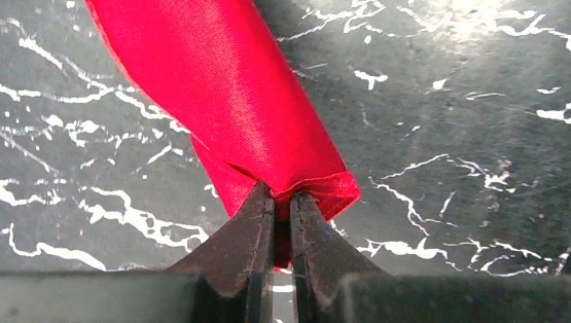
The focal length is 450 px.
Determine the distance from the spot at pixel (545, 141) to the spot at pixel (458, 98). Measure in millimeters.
approx. 51 mm
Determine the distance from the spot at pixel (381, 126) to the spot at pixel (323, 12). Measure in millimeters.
approx. 66 mm
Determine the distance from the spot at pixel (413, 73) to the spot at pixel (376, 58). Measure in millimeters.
approx. 20 mm
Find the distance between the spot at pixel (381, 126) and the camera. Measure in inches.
approx. 9.3 in
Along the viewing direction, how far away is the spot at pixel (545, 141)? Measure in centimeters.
approx. 22.7 cm
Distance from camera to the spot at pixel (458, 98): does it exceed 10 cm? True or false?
true
